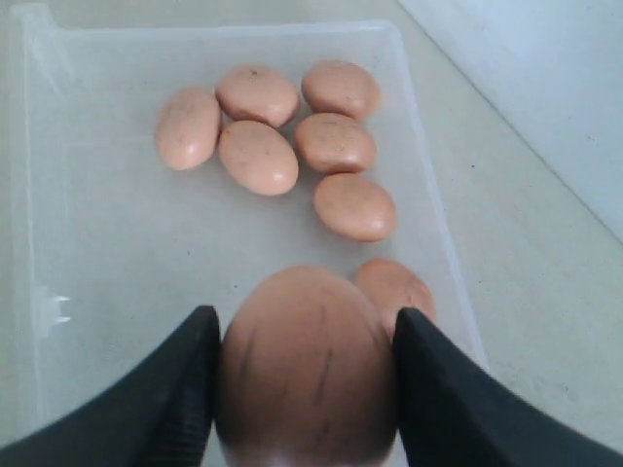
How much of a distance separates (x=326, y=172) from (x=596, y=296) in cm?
21.7

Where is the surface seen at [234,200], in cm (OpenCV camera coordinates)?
(-5.3, -0.9, 33.2)

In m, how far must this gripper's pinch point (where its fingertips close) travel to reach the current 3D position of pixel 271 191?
0.183

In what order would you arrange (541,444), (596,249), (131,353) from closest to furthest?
(541,444) → (131,353) → (596,249)

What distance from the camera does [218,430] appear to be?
101mm

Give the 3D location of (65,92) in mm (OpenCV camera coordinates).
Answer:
(-169, -84, 335)

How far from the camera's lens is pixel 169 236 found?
32.0 centimetres

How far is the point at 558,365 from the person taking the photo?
332mm

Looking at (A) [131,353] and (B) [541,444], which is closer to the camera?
(B) [541,444]

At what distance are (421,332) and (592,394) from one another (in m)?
0.300

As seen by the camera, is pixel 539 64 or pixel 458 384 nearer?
pixel 458 384

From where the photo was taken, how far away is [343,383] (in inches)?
3.69

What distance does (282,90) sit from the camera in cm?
30.4

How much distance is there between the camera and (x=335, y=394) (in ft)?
0.303

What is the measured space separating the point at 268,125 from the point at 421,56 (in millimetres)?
157

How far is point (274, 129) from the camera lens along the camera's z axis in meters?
0.329

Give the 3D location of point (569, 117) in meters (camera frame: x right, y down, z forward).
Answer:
(0.183, -0.069, 0.342)

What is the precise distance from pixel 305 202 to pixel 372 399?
24.6cm

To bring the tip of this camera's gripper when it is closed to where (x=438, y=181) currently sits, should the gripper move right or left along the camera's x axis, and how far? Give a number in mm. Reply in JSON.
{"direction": "right", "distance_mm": 96}

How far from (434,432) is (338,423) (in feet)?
0.058

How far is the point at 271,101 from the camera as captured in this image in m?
0.302

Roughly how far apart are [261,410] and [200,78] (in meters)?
0.303

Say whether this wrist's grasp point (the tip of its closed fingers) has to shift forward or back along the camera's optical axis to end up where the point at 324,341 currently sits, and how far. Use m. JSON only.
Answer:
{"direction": "back", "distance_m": 0.023}

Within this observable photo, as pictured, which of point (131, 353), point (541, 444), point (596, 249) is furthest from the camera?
point (596, 249)

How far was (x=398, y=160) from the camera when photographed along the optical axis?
0.358m

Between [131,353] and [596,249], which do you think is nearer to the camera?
[131,353]

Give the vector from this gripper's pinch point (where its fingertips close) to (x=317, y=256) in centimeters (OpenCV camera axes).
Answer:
(0.6, -0.3, 21.0)
